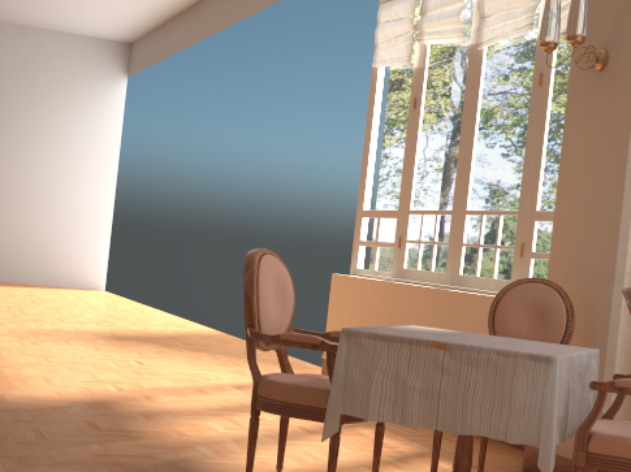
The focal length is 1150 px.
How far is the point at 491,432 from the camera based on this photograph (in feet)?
12.6

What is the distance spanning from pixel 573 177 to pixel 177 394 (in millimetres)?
2856

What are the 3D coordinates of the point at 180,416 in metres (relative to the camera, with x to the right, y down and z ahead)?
(-0.71, 0.96, 6.09)

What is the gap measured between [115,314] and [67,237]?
5.24 metres

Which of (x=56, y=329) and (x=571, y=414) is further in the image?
(x=56, y=329)

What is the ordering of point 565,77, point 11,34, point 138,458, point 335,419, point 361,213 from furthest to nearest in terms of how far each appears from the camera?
point 11,34 > point 361,213 > point 565,77 > point 138,458 > point 335,419

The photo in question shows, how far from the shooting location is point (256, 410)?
4.49 m

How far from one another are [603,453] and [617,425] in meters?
0.29

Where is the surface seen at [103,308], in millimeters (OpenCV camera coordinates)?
(-2599, 896, 14181)

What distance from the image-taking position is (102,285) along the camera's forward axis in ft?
61.0

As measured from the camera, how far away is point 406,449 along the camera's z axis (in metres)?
5.79

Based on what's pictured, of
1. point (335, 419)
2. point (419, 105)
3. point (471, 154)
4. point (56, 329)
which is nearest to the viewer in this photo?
point (335, 419)

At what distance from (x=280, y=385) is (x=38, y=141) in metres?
14.6

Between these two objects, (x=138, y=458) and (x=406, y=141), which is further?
(x=406, y=141)

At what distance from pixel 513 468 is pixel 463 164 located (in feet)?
8.19

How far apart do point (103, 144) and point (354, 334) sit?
15.0 metres

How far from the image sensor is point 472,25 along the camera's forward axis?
756 centimetres

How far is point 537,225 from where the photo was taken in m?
6.57

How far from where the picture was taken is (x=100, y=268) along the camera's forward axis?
18.6 meters

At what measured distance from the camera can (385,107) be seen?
28.7 feet

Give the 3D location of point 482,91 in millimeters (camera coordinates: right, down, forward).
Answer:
(1062, -920, 7363)

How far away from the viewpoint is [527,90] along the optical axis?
684cm

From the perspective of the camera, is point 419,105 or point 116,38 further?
point 116,38
